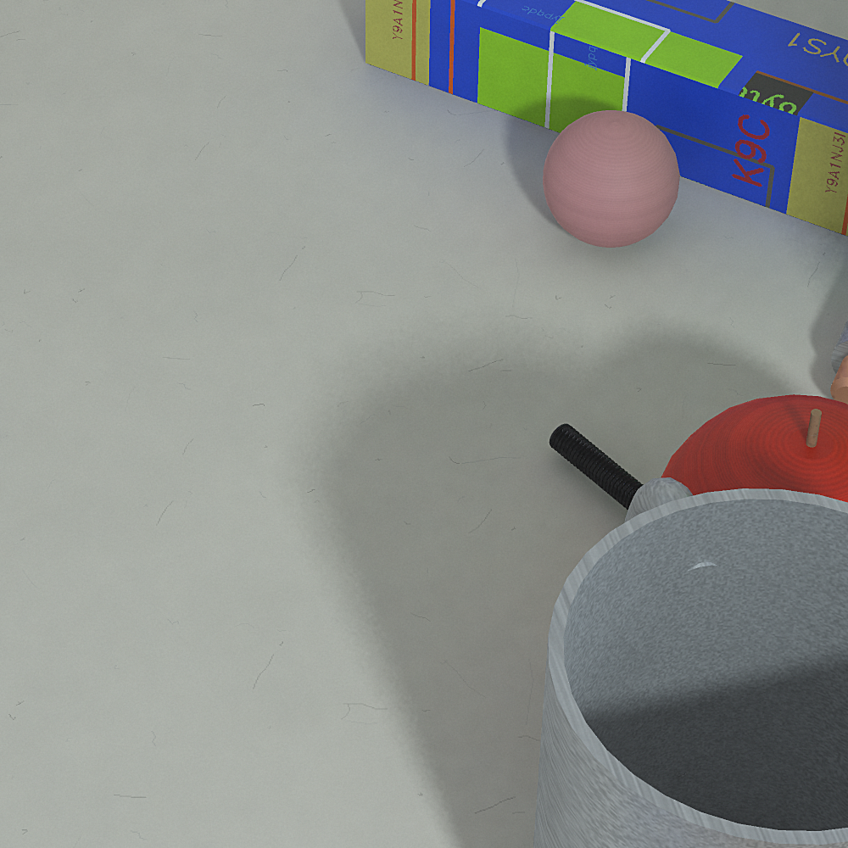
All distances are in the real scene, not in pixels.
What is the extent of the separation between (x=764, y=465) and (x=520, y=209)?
7.49 inches

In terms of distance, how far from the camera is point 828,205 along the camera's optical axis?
0.76 metres

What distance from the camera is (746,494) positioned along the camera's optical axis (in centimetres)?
52.9

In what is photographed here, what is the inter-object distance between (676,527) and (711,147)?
264 mm

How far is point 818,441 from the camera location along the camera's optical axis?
607mm

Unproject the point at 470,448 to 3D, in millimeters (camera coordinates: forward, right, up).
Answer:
(699, 13, -7)

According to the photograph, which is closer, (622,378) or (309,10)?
(622,378)

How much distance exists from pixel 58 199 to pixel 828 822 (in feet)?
1.03

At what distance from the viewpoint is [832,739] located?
0.57 metres

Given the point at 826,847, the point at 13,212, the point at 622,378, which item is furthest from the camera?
the point at 13,212

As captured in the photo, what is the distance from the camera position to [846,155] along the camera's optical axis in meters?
0.74

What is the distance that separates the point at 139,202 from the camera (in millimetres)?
772

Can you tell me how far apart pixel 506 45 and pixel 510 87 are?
1.5 cm

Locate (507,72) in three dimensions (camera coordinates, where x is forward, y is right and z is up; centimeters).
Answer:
(79.3, 2.6, 10.8)

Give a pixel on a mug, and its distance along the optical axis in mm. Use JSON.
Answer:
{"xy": [701, 677], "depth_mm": 566}

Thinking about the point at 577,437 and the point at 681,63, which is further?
the point at 681,63

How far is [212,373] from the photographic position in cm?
71.9

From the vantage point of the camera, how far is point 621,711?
56.2 cm
